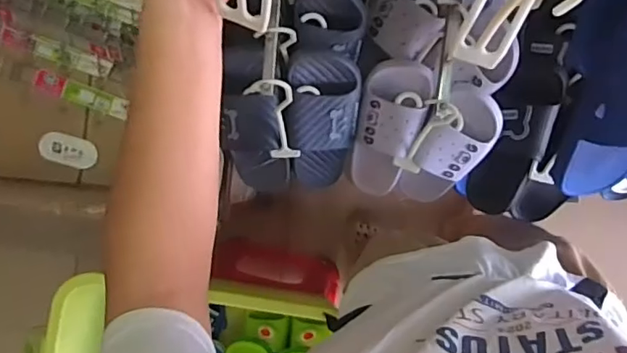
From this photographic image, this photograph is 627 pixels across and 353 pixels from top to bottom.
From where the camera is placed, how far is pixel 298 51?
71.6 centimetres

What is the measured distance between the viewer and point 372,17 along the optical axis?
765 mm

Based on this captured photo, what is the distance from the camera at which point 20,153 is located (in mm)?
951

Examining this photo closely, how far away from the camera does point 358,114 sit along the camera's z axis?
762 millimetres

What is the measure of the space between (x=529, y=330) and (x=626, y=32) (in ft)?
0.830

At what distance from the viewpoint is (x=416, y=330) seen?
0.441 m

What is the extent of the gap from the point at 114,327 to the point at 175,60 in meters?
0.210

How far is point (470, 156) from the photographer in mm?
738

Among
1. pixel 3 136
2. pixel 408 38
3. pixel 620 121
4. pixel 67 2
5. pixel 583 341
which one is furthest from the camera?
pixel 3 136

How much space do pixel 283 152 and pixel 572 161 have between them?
0.387 m

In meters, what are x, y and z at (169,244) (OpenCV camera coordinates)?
(-0.117, 0.056, 0.439)

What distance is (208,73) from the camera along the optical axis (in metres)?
0.448

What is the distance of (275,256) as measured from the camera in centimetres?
156.9

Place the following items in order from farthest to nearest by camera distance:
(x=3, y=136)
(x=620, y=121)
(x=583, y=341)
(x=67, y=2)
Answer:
(x=3, y=136)
(x=67, y=2)
(x=620, y=121)
(x=583, y=341)

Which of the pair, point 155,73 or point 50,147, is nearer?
point 155,73

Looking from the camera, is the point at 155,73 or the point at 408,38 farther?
the point at 408,38

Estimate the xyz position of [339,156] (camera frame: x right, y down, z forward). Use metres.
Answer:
(0.043, -0.031, 0.850)

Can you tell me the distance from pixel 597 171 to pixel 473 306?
0.205 m

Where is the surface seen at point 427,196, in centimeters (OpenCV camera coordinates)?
(19.1, 3.2, 86.5)

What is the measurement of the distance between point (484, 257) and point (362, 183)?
0.288 m

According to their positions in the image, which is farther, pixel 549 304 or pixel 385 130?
pixel 385 130

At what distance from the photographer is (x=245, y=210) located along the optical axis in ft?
5.010

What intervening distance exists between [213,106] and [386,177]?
0.454 m
